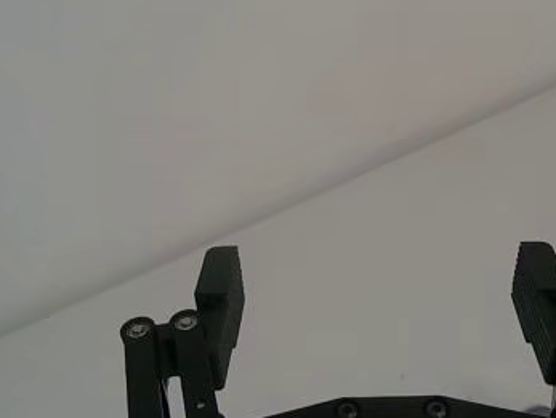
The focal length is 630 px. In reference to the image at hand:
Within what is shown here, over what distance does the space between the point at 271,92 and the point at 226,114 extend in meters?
0.04

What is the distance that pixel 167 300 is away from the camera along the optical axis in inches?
17.46

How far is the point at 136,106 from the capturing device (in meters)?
0.42

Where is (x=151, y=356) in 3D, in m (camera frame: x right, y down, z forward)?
(-0.029, 0.034, 0.152)

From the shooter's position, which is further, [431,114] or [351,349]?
[431,114]

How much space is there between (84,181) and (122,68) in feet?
0.27

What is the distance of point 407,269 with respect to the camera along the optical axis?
0.38 metres

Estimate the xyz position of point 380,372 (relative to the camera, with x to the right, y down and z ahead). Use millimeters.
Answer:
(52, 83, 317)

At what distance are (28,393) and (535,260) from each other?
0.34 m

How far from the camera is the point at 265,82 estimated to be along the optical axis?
44.0 cm

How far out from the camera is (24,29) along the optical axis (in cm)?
38.2

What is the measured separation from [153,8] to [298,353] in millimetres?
225

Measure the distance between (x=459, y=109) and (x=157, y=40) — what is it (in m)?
0.24

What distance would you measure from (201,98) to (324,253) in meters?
0.13

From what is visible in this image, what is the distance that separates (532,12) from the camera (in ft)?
1.58

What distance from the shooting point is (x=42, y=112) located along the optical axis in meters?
0.41

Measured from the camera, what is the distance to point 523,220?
37.6cm

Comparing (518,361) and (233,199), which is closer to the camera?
(518,361)

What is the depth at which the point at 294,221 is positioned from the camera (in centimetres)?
46.5

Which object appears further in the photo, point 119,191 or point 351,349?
point 119,191

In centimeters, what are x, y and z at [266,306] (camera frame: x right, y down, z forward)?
(-0.6, 6.0, 39.1)
